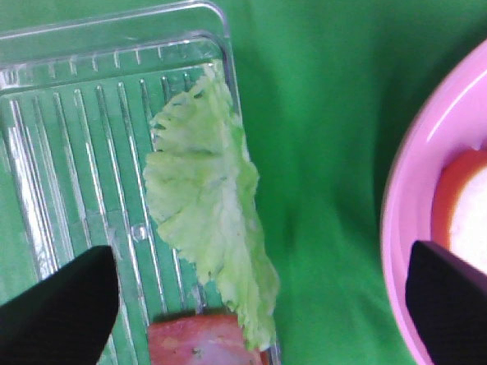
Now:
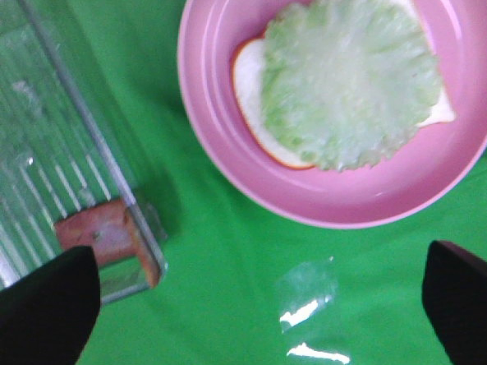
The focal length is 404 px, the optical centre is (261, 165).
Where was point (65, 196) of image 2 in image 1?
[172, 289]
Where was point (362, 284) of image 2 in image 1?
out of view
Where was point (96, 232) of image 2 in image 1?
[197, 347]
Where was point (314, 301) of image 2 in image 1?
out of view
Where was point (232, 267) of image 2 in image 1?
out of view
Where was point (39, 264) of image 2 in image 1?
[114, 361]
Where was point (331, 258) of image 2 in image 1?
out of view
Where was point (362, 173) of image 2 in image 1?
out of view
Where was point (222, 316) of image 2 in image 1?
out of view
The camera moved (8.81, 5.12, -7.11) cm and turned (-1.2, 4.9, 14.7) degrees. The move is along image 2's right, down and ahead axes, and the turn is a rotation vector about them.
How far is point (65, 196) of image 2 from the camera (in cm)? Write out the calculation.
Match in image 1: (172, 289)
Lens distortion: small
Corrected for the turn = (172, 289) rotated by (1.2, -4.9, -14.7) degrees = (170, 305)
Parallax in y = 305 - 196 = 109 px
Pixels from centre = 305 - 165 = 140 px
Depth = (focal length * move down - pixels from centre * move ahead) / parallax = (404 * 5.12 - 140 * (-7.11)) / 109 = (2068.48 - (-995.4)) / 109 = 3063.88 / 109 = 28.1 cm
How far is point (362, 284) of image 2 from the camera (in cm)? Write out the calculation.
Match in image 1: out of view, so can't triangulate
Estimated depth ~ 31.2 cm
